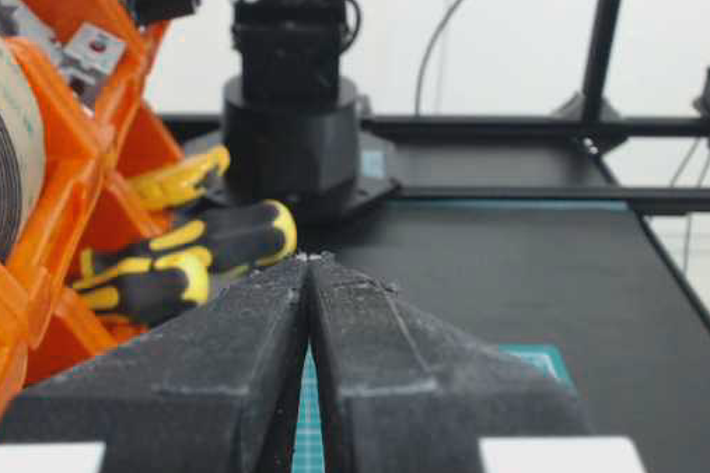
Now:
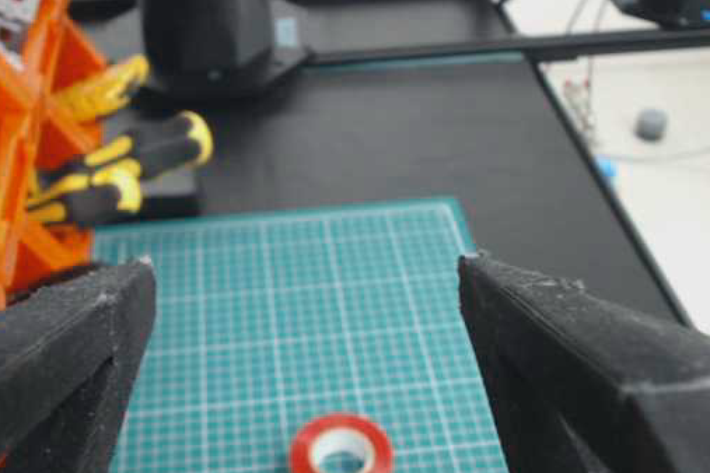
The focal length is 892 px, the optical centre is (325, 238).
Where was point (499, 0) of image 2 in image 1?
[597, 152]
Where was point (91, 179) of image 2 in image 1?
[154, 263]
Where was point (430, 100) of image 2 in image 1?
[525, 243]
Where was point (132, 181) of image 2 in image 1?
[201, 269]
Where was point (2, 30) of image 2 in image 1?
[75, 80]
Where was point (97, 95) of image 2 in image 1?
[169, 184]
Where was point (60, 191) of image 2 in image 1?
[117, 273]
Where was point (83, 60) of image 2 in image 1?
[156, 150]
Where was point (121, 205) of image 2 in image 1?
[185, 295]
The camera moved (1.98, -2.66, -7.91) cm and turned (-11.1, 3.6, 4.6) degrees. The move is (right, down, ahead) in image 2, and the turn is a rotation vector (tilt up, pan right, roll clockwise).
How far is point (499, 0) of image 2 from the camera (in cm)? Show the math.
Match in image 1: (597, 152)
Lens distortion: small
Without the rotation = (597, 152) rotated by (11.1, -3.6, -4.6) degrees = (531, -45)
Shift in y = -45 - 0 = -45 px
Pixels from centre = -45 - 238 = -283 px
Depth = (focal length * move down - pixels from centre * move ahead) / shift = (892 * (-2.66) - (-283) * (-7.91)) / (-45) = (-2372.72 - 2238.53) / (-45) = -4611.25 / (-45) = 102.5 cm
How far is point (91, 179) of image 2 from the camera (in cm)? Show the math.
Match in image 1: (154, 263)
Lens distortion: small
Without the rotation = (154, 263) rotated by (11.1, -3.6, -4.6) degrees = (88, 104)
Shift in y = 104 - 179 = -75 px
Pixels from centre = 104 - 238 = -134 px
Depth = (focal length * move down - pixels from centre * move ahead) / shift = (892 * (-2.66) - (-134) * (-7.91)) / (-75) = (-2372.72 - 1059.94) / (-75) = -3432.66 / (-75) = 45.8 cm
